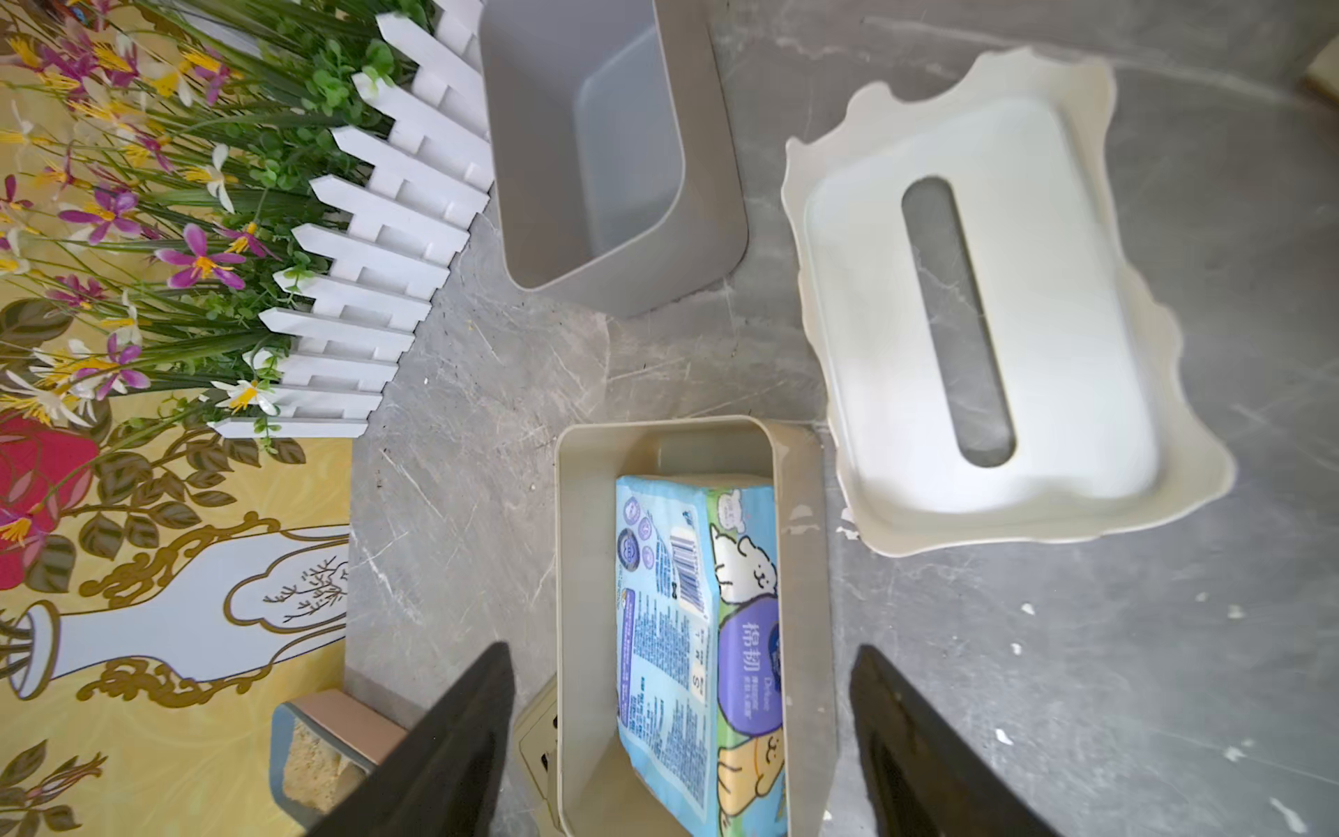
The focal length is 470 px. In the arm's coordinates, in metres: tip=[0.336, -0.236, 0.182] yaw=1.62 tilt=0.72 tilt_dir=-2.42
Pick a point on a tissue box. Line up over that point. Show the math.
Tissue box: pixel (694, 585)
Spot straight below the gripper: (833, 530)
Gap right in the image ≈ -0.046 m
Gap up in the image ≈ -0.015 m
Image right, in the arm's axes = (cos(yaw), sin(yaw)) = (cos(1.62), sin(1.62)) = (-0.049, 0.999)
Image up, in the arm's axes = (-sin(yaw), cos(yaw)) = (-0.999, -0.049)
Move = gap right * image right + gap up * image up = -0.046 * (-0.049, 0.999) + (-0.015) * (-0.999, -0.049) = (0.017, -0.045) m
Goal = tip + move = (0.336, -0.236) + (0.017, -0.045) = (0.353, -0.281) m
Distance to move = sqrt(0.017^2 + (-0.045)^2) = 0.048 m
Lined up to begin with (within 0.02 m)? 0.048 >= 0.02, so no
